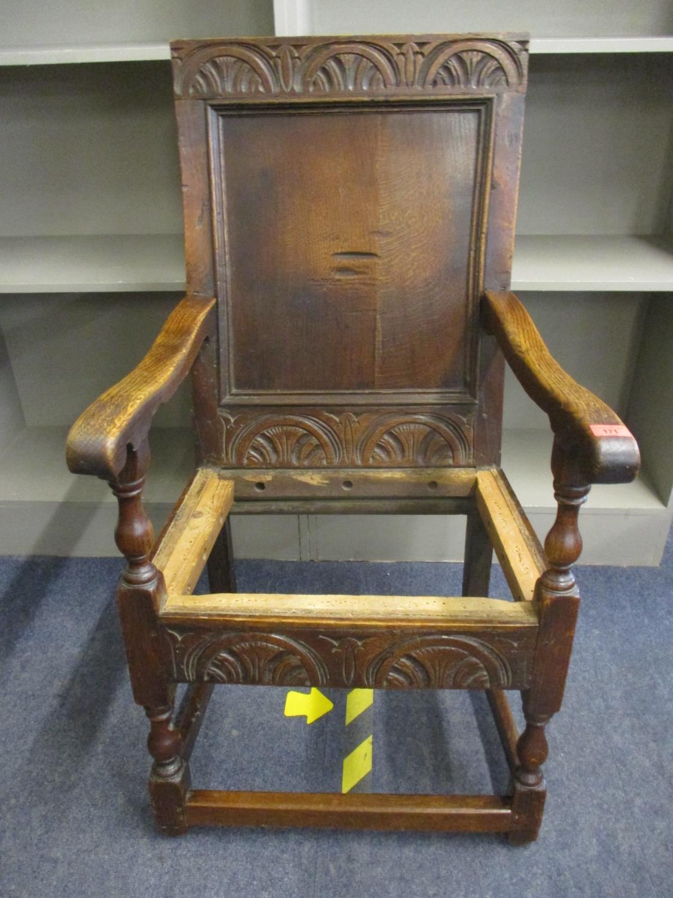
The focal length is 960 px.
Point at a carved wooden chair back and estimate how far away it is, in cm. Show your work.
Position in the image: (347, 248)
Endpoints: (351, 492), (355, 39)
Apparent span = sqrt((355 - 351)^2 + (492 - 39)^2) = 453 px
True span: about 69.5 cm
Depth = focal length * true span / apparent span = 960 * 69.5 / 453 = 147.3 cm
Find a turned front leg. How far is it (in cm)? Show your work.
Position in the image: (547, 659)
Endpoints: (520, 842), (574, 484)
Apparent span = sqrt((574 - 520)^2 + (842 - 484)^2) = 362 px
True span: about 47.3 cm
Depth = focal length * true span / apparent span = 960 * 47.3 / 362 = 125.4 cm
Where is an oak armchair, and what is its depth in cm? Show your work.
Position in the image: (350, 406)
Endpoints: (350, 41), (350, 821)
Apparent span = 821 - 41 = 780 px
True span: about 117.0 cm
Depth = focal length * true span / apparent span = 960 * 117.0 / 780 = 144.0 cm
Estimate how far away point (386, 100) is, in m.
1.423
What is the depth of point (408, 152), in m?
1.455
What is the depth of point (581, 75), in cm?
189.3
